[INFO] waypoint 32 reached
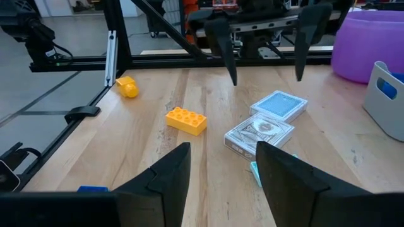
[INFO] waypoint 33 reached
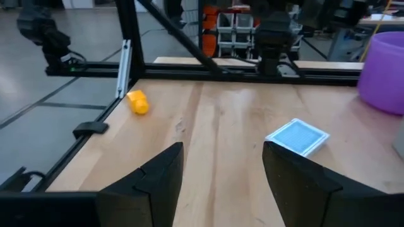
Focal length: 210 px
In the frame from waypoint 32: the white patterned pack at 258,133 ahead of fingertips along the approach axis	17.4 cm
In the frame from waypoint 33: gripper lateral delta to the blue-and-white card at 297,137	right by 14.3 cm
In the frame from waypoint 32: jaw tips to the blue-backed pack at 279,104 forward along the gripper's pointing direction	25.2 cm
